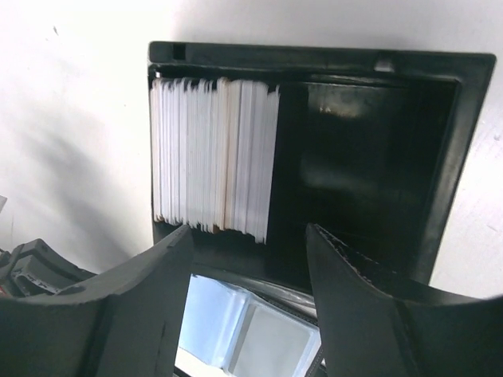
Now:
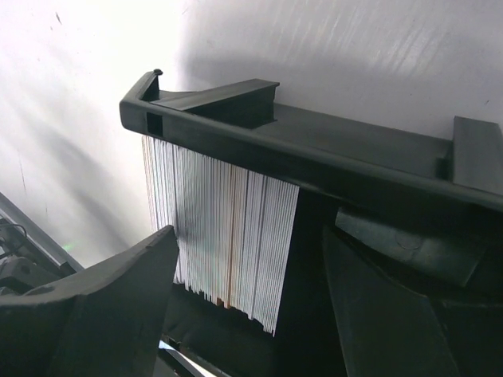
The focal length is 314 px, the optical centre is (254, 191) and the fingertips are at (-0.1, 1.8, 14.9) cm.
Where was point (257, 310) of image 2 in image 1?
[249, 223]
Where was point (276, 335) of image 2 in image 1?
[267, 242]
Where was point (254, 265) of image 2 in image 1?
[246, 178]
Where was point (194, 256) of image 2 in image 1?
[193, 193]
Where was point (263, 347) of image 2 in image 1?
[256, 259]
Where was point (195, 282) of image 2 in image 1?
[193, 216]
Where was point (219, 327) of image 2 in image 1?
[216, 254]
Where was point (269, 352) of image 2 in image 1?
[261, 261]
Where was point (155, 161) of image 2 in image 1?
[162, 109]
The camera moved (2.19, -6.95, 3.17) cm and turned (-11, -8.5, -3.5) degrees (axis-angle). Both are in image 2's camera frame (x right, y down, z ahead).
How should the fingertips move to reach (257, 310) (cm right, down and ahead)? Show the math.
In image 1: (249, 223)
Lens distortion: small
With the camera's turn undone = (249, 223) rotated by (11, 8.5, 3.5) degrees = (296, 164)
Disparity in y = 164 - 310 = -146 px
Pixels from centre = 164 - 191 = -27 px
Depth = (focal length * move down - pixels from centre * move ahead) / disparity = (314 * (-6.95) - (-27) * 3.17) / (-146) = (-2182.3 - (-85.59)) / (-146) = -2096.71 / (-146) = 14.4 cm
Right of the camera = (x - centre x) * depth / focal length = (257 - 254) * 14.4 / 314 = 0.1 cm
Down from the camera = (y - centre y) * depth / focal length = (310 - 191) * 14.4 / 314 = 5.5 cm
From the fingertips = (right, down, depth) - fingertips = (0.1, 5.5, 14.4) - (-0.1, 1.8, 14.9) = (0.2, 3.7, -0.5) cm
Between the fingers? no
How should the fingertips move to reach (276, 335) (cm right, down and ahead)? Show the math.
In image 1: (267, 242)
Lens distortion: small
With the camera's turn undone = (267, 242) rotated by (11, 8.5, 3.5) degrees = (313, 184)
Disparity in y = 184 - 335 = -151 px
Pixels from centre = 184 - 191 = -7 px
Depth = (focal length * move down - pixels from centre * move ahead) / disparity = (314 * (-6.95) - (-7) * 3.17) / (-151) = (-2182.3 - (-22.19)) / (-151) = -2160.11 / (-151) = 14.3 cm
Right of the camera = (x - centre x) * depth / focal length = (276 - 254) * 14.3 / 314 = 1.0 cm
Down from the camera = (y - centre y) * depth / focal length = (335 - 191) * 14.3 / 314 = 6.6 cm
From the fingertips = (right, down, depth) - fingertips = (1.0, 6.6, 14.3) - (-0.1, 1.8, 14.9) = (1.1, 4.8, -0.6) cm
Between the fingers? no
